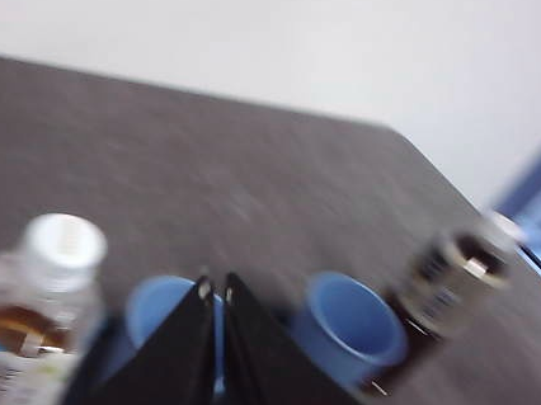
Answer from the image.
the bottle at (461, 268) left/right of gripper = right
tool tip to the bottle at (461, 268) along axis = 32 centimetres
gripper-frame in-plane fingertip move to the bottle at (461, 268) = right by 20 centimetres, down by 19 centimetres
